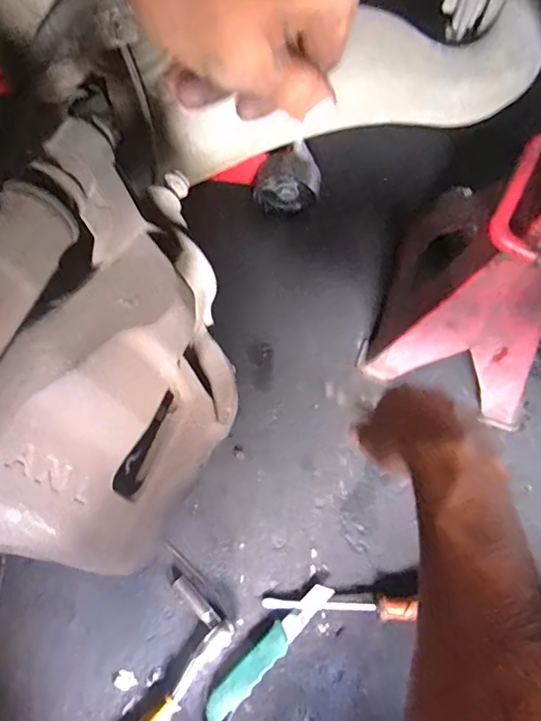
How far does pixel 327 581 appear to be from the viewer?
1.847 ft

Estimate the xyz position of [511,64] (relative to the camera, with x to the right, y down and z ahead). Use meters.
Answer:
(0.168, -0.207, 0.379)

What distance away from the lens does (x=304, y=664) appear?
535 mm

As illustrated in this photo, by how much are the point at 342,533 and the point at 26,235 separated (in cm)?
52.8

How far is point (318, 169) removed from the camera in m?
0.69

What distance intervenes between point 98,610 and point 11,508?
0.48 meters

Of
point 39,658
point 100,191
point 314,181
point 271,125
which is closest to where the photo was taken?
point 100,191

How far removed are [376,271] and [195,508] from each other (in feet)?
1.28

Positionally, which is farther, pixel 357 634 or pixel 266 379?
pixel 266 379

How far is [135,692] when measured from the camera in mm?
512

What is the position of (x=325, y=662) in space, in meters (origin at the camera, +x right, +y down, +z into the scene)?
(0.058, 0.325, 0.535)

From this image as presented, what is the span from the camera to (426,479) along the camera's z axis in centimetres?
30.0

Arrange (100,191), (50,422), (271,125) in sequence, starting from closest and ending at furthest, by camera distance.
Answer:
1. (50,422)
2. (100,191)
3. (271,125)

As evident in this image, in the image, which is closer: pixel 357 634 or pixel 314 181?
pixel 357 634

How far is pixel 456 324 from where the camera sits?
1.866 feet

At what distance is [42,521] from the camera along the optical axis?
0.15 m

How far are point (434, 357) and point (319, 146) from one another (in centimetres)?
31.6

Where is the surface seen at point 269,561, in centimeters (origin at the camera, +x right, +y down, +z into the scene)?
(-0.2, 23.1, 57.1)

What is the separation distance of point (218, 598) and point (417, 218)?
52.6cm

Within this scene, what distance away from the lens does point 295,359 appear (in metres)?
0.67

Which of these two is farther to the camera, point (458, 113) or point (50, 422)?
point (458, 113)

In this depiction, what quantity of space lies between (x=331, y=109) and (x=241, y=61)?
8.69 inches

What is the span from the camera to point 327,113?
399 millimetres
